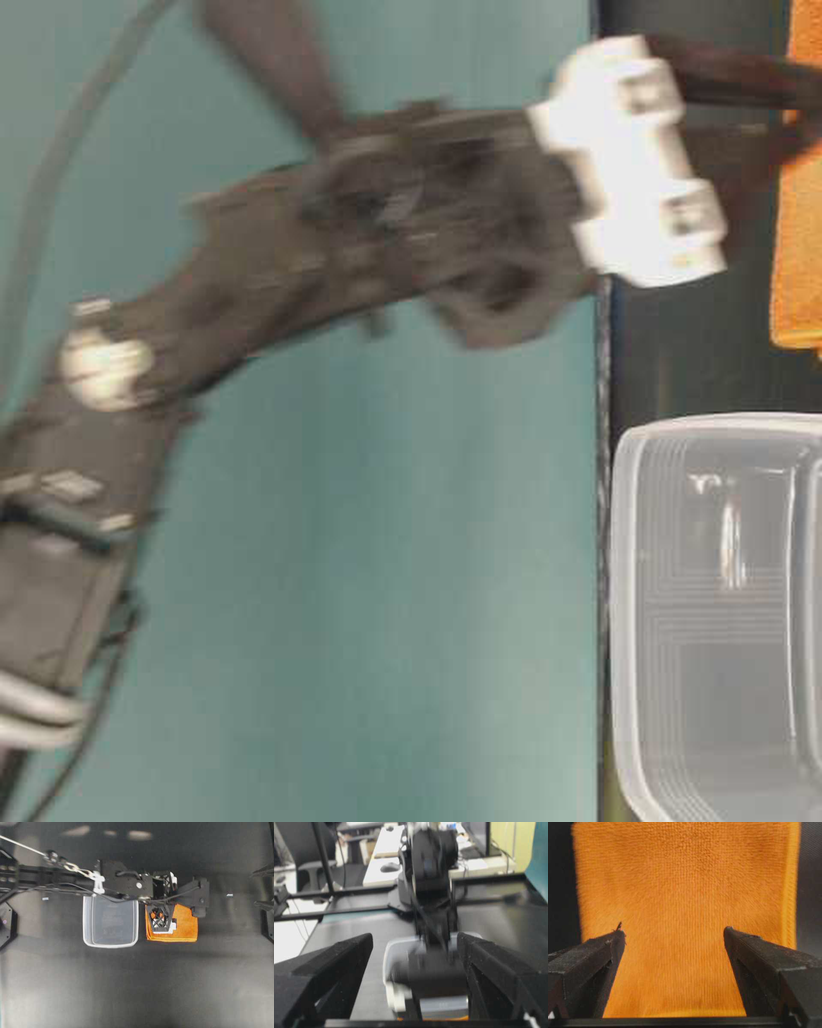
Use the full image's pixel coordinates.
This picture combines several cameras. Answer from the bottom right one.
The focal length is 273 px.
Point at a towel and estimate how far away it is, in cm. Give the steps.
Pixel: (680, 886)
Opposite edges: (581, 919), (795, 919)
Apparent size = 795 - 581 = 214 px
Physical size ≈ 15.4 cm
Distance from the camera = focal length * physical size / apparent size = 273 * 15.4 / 214 = 19.6 cm
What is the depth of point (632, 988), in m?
0.204
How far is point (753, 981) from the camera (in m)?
0.124
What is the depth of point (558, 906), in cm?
20.0
